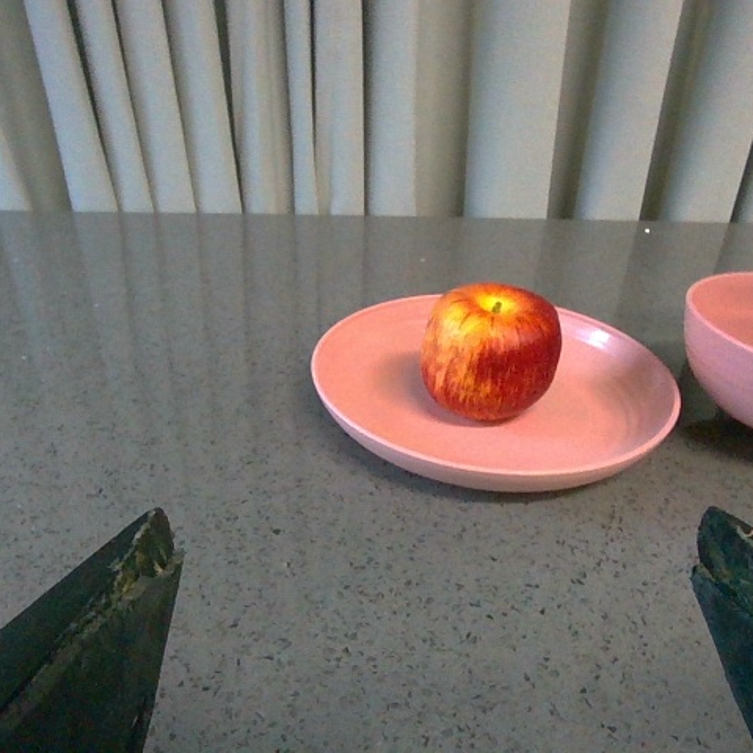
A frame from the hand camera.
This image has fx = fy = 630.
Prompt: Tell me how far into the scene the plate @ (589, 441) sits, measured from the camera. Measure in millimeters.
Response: 319 millimeters

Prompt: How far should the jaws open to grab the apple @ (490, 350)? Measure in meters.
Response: 0.068 meters

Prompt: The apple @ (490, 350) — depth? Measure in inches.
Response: 11.5 inches

